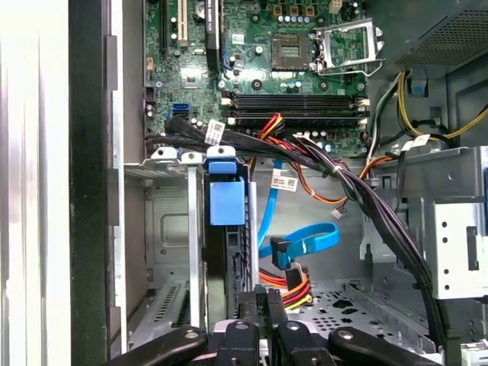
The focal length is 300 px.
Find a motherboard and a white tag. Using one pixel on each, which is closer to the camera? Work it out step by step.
Motherboard: pixel (236, 62), depth ~ 32.9 cm
White tag: pixel (285, 183), depth ~ 28.8 cm
Compare the depths: 28.8 < 32.9
Closer: white tag
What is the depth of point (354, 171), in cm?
32.9
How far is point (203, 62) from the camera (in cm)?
32.6
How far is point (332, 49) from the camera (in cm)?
33.7
